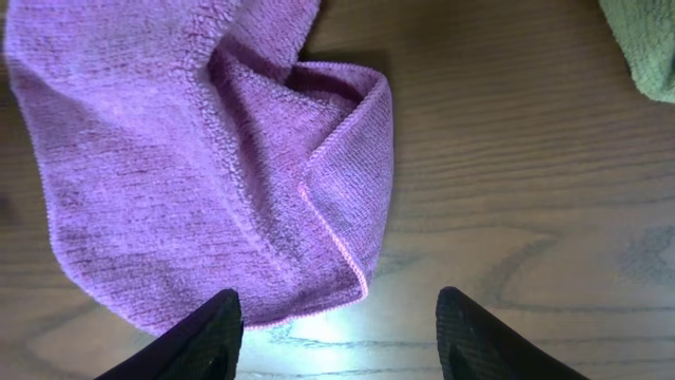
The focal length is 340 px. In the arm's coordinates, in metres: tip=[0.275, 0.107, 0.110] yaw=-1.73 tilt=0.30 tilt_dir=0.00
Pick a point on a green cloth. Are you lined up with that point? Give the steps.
Green cloth: pixel (640, 19)
Going straight down, the gripper lands at: (342, 241)
Error right in the image ≈ 0.146 m
Error up in the image ≈ 0.108 m
Image right, in the arm's axes = (cos(yaw), sin(yaw)) = (cos(-1.73), sin(-1.73)) = (-0.159, -0.987)
Image up, in the arm's axes = (-sin(yaw), cos(yaw)) = (0.987, -0.159)
Move = error right × image right + error up × image up = 0.146 × (-0.159, -0.987) + 0.108 × (0.987, -0.159) = (0.083, -0.161) m
New position = tip + move = (0.275, 0.107) + (0.083, -0.161) = (0.358, -0.054) m
Length of the move = √(0.083² + (-0.161)²) = 0.181 m
Lined up (within 0.02 m)? 0.181 ≥ 0.02, so no
